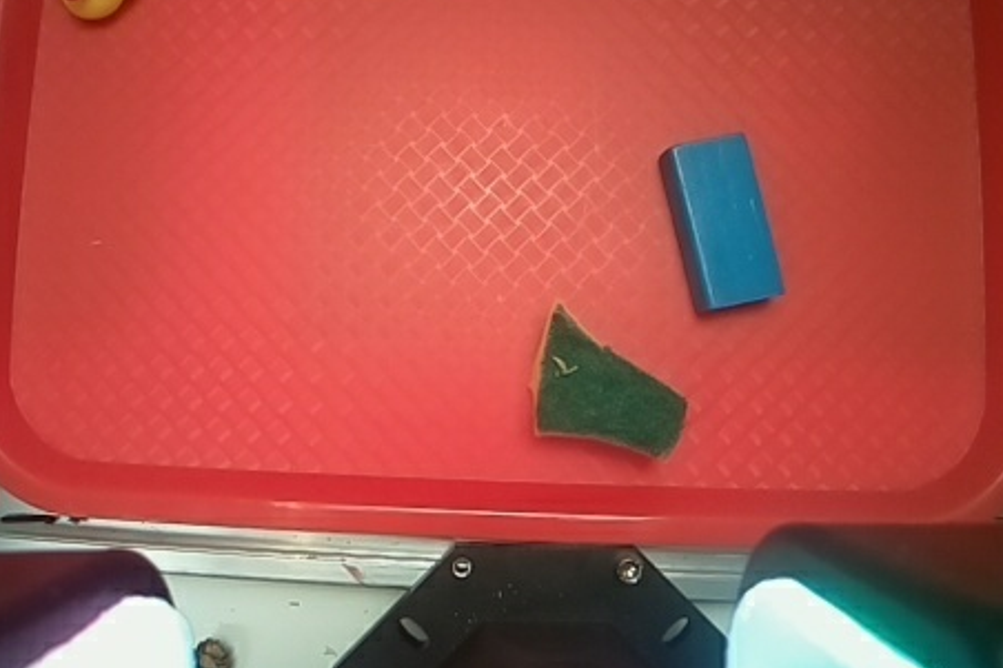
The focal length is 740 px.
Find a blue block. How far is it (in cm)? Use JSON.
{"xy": [722, 218], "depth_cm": 26.2}
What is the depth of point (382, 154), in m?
0.285
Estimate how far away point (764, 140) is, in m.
0.279
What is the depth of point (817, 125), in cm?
27.8
